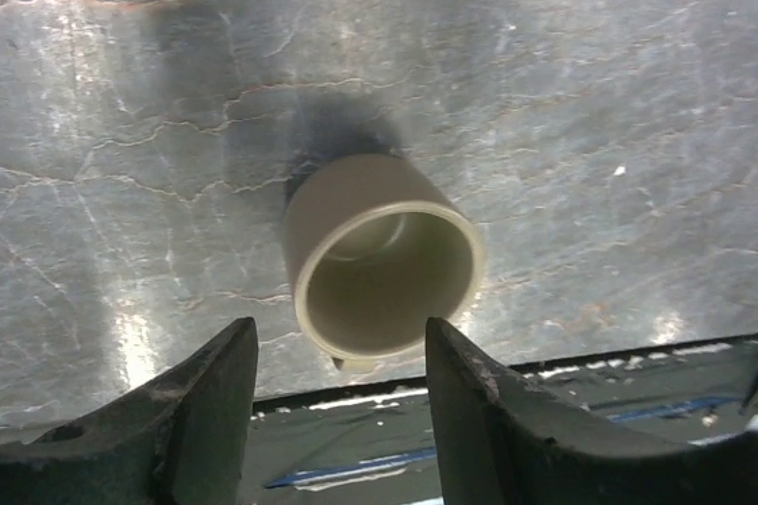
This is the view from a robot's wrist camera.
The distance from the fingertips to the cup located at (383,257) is 7.4 centimeters.
